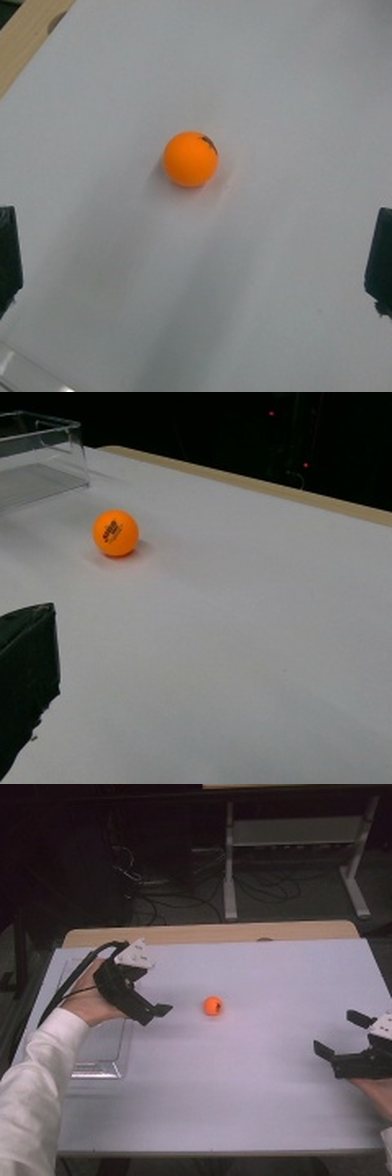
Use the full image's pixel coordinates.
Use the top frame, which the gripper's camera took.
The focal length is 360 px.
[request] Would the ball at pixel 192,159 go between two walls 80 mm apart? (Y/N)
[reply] Y
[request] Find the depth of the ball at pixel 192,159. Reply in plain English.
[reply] The depth of the ball at pixel 192,159 is 249 mm.
